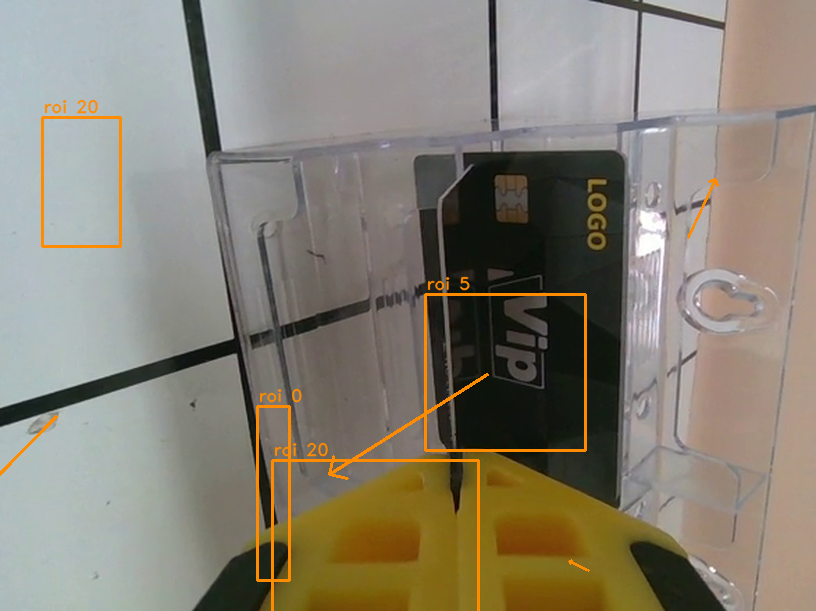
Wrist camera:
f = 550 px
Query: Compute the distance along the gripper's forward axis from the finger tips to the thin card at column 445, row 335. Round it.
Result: 6 cm
